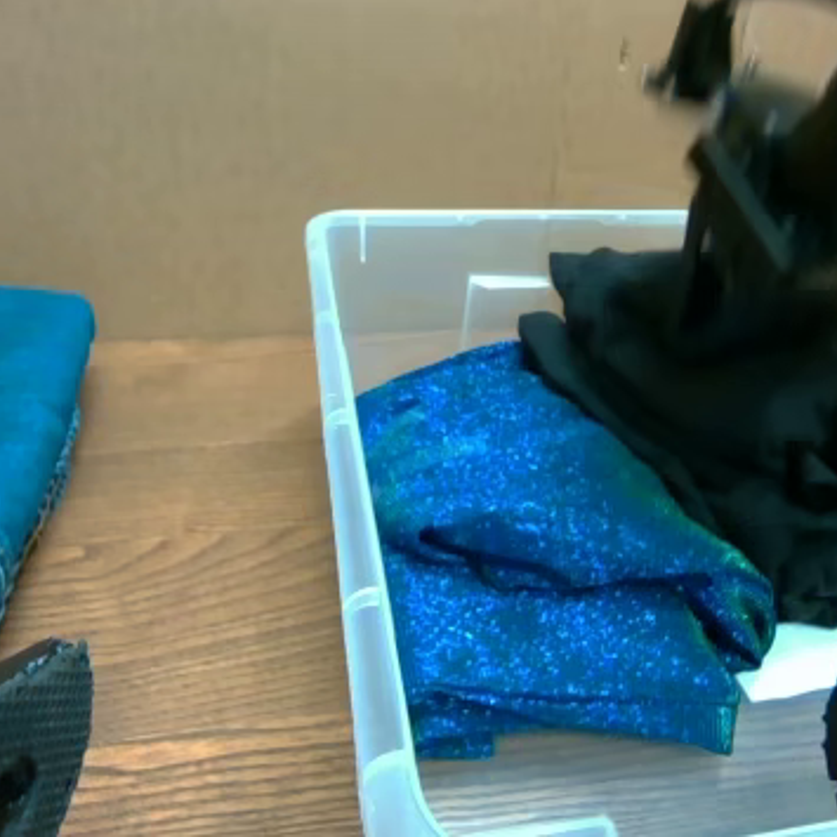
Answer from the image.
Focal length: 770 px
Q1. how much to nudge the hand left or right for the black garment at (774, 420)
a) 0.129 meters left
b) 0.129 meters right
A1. b

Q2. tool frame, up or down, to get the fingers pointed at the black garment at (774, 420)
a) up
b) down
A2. b

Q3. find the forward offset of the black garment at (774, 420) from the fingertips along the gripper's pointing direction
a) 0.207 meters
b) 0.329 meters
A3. a

